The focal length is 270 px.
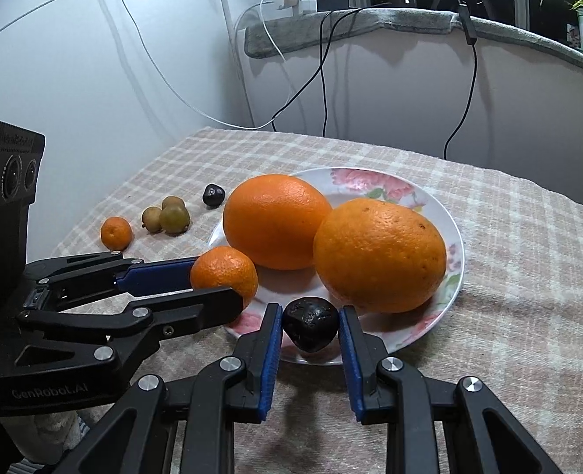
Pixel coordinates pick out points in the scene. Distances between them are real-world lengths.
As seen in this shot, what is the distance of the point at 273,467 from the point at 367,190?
8.42 inches

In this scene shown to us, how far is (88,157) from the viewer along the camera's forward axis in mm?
345

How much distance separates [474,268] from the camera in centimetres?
17.0

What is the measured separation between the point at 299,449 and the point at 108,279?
0.14 m

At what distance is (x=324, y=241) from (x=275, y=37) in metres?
0.50

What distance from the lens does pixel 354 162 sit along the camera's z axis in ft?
1.00

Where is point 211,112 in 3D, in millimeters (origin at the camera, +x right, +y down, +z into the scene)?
(-179, -275, 533)

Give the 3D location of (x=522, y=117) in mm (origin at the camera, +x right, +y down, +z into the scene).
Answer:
(362, -195, 277)

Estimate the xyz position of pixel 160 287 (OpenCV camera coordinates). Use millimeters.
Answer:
(-77, 29, 142)

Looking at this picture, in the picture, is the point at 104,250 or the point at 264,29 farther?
the point at 264,29

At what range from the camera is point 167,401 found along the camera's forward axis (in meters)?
0.06

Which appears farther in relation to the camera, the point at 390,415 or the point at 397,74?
the point at 397,74

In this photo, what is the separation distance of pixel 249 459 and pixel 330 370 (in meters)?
0.07

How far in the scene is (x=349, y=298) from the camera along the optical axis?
12.4cm

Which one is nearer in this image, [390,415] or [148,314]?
[390,415]

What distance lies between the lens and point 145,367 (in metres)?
0.16

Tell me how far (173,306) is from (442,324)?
15.4 centimetres

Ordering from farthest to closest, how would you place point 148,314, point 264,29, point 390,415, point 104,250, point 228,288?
point 264,29
point 104,250
point 228,288
point 148,314
point 390,415

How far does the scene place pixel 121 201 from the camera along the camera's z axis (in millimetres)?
353

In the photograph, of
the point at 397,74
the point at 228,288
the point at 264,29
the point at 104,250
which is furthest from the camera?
the point at 264,29

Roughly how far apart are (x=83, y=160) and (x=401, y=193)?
46.7cm

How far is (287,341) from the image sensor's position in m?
0.13

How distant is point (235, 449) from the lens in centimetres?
11.3
